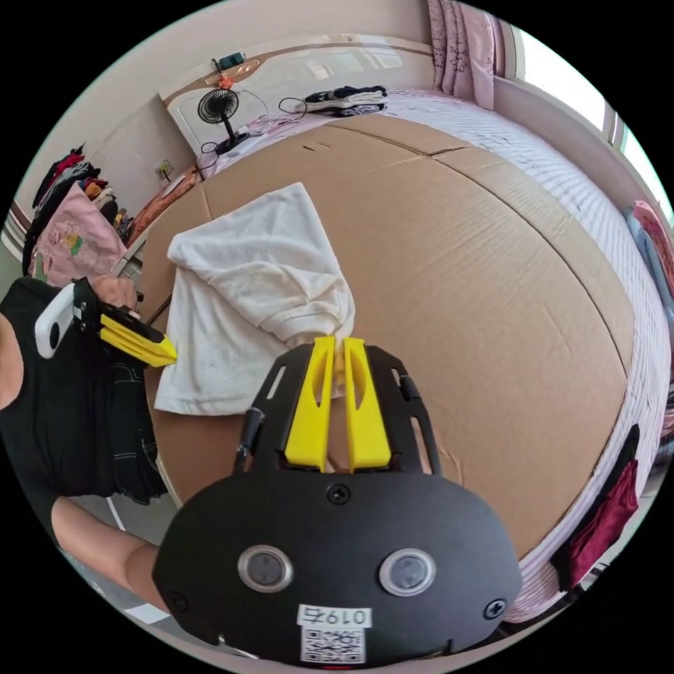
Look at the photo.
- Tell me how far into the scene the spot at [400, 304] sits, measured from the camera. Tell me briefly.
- The spot at [400, 304] has a depth from the camera of 29.6 cm.
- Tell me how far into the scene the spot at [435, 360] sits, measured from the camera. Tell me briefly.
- The spot at [435, 360] has a depth from the camera of 25.9 cm.
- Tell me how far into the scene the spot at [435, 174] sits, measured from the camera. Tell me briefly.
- The spot at [435, 174] has a depth from the camera of 39.7 cm.
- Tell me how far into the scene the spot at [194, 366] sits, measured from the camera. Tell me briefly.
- The spot at [194, 366] has a depth from the camera of 30.2 cm.
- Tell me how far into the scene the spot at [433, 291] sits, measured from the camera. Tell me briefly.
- The spot at [433, 291] has a depth from the camera of 29.3 cm.
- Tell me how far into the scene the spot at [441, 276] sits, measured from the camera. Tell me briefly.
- The spot at [441, 276] has a depth from the camera of 29.9 cm.
